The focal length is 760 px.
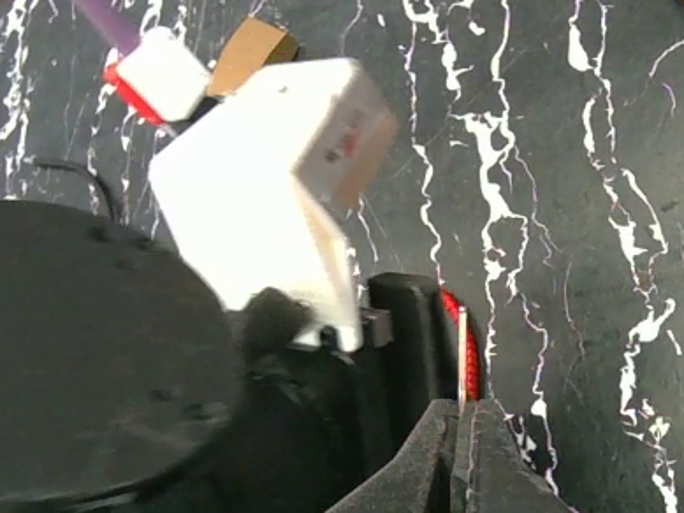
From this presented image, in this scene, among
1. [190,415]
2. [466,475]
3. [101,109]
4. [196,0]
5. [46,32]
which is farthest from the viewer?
[46,32]

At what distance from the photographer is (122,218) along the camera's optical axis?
56.0 centimetres

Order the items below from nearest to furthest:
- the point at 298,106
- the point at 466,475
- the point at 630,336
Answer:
1. the point at 466,475
2. the point at 298,106
3. the point at 630,336

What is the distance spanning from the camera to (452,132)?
0.39m

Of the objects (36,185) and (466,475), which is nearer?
(466,475)

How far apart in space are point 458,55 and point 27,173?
1.330ft

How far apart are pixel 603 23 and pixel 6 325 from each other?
0.30 meters

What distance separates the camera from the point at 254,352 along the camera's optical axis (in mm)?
204

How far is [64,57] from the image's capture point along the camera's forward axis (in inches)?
26.90

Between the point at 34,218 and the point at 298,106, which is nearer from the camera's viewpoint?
the point at 34,218

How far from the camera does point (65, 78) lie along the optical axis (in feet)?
2.20

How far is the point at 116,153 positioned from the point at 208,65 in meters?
0.10

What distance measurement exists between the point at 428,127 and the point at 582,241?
115 mm

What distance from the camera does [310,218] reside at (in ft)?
0.64

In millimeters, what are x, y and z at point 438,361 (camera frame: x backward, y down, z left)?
(-219, 30, -28)

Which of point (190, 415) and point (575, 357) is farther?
point (575, 357)

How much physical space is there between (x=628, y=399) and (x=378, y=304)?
0.13 metres

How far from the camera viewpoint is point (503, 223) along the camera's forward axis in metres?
0.35

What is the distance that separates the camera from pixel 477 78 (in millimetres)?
386

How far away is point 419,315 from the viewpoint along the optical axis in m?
0.21

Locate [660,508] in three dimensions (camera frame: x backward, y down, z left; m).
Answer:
(-0.262, 0.094, -0.118)

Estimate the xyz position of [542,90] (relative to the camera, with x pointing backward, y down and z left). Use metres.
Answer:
(-0.357, -0.079, -0.095)

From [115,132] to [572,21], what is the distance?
1.180 feet
